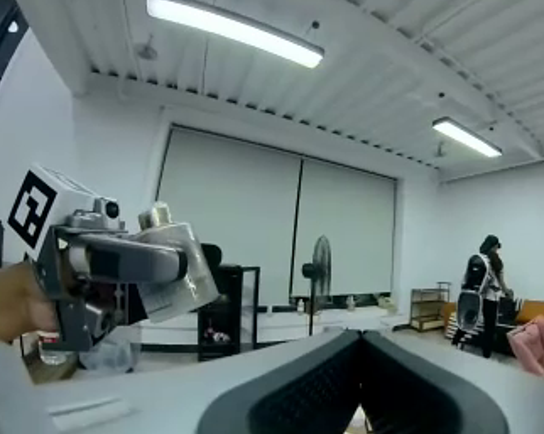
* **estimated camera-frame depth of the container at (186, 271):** 0.2 m
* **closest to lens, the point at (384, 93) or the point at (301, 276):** the point at (384, 93)
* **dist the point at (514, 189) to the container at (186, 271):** 4.5 m
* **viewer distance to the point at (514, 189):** 2.7 m
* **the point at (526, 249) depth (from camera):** 2.4 m
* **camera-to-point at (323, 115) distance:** 3.1 m
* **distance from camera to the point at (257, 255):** 3.5 m
